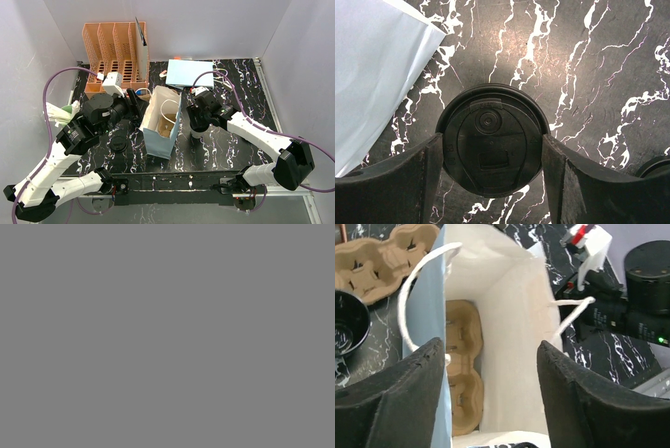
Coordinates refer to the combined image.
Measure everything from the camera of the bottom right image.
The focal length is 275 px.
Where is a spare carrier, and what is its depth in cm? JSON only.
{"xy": [379, 261], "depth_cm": 46.4}
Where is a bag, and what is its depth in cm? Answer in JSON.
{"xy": [509, 302], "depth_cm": 37.3}
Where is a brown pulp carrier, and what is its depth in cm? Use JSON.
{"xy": [463, 347], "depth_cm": 47.9}
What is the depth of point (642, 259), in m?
0.269
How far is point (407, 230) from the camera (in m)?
0.489
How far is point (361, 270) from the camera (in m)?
0.467
